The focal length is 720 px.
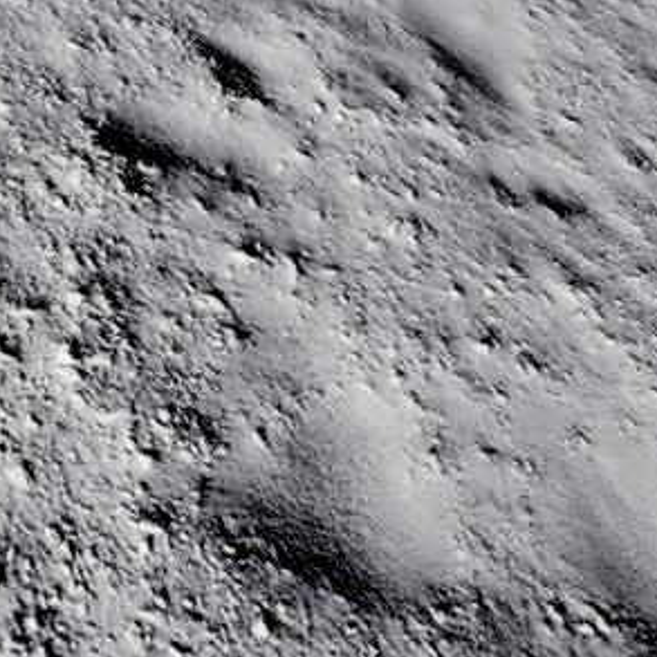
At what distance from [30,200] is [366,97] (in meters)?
2.47

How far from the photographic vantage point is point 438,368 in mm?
3657

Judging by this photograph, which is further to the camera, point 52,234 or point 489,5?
point 489,5

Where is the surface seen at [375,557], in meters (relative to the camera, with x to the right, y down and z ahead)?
(0.17, 0.88, 2.98)

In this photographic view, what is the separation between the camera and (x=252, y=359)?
3274 mm

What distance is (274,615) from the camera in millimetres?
2709

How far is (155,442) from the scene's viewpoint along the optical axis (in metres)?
2.88

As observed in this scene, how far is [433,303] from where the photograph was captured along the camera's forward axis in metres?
3.91

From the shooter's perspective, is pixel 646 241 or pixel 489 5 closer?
pixel 646 241

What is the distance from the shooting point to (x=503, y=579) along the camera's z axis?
3147 millimetres

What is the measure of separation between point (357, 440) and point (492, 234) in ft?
5.99

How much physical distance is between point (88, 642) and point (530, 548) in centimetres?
185

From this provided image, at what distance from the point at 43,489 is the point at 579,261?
3.42 m

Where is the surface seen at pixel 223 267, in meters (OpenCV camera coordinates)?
(-0.53, -0.31, 3.51)

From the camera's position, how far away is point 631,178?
5.44 m

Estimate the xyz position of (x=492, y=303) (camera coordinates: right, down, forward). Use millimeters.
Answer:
(884, -161, 4081)

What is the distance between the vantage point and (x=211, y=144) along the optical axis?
3.99 meters

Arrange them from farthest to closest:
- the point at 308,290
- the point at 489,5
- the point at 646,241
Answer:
1. the point at 489,5
2. the point at 646,241
3. the point at 308,290

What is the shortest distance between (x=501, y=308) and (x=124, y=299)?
2072 mm

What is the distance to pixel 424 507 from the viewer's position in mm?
3192

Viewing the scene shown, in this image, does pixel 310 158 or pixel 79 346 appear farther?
pixel 310 158

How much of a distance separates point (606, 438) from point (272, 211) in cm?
204

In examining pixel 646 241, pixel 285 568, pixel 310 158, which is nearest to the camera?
pixel 285 568
